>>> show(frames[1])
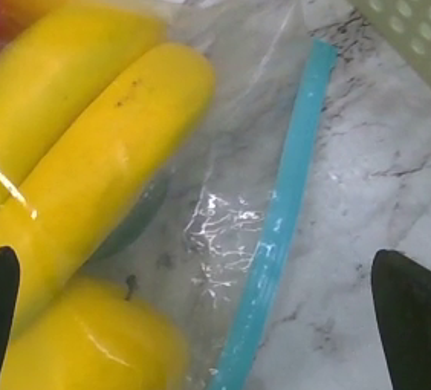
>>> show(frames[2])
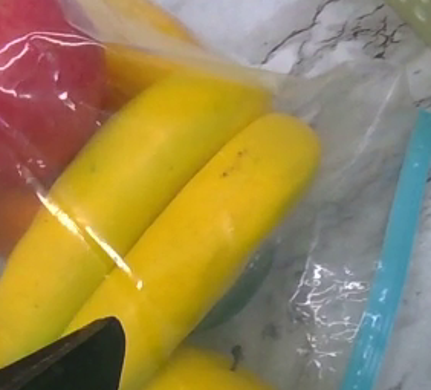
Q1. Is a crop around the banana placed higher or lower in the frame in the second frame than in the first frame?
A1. lower

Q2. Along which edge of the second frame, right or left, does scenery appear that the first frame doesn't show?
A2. left

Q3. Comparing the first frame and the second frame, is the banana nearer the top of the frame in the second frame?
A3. no

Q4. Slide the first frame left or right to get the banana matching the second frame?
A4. right

